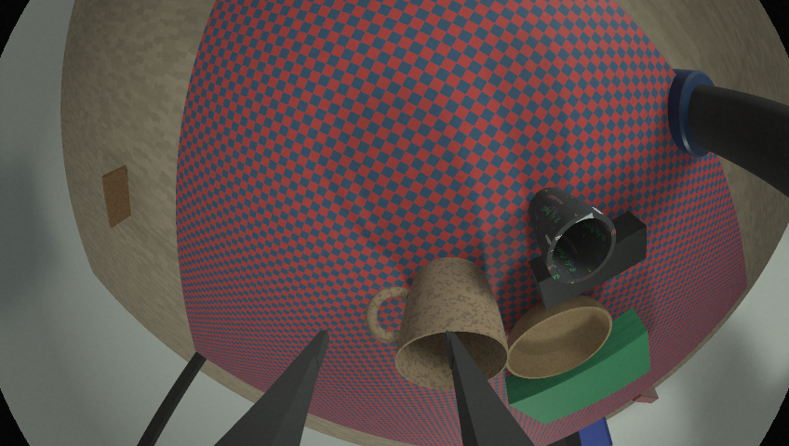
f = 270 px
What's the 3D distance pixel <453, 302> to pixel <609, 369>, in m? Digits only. 0.301
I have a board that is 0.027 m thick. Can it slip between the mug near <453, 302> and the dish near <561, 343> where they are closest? yes
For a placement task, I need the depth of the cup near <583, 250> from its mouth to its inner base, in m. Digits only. 0.066
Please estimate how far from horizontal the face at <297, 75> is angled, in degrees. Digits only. 0
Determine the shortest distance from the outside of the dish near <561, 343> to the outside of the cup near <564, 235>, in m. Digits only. 0.071
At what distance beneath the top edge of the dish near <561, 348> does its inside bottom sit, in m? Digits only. 0.030
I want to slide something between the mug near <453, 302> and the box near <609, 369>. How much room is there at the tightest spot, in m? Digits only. 0.170
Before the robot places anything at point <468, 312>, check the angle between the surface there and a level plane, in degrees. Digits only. 89
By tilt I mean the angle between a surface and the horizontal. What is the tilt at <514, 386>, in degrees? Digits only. 90
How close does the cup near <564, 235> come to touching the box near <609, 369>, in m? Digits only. 0.200
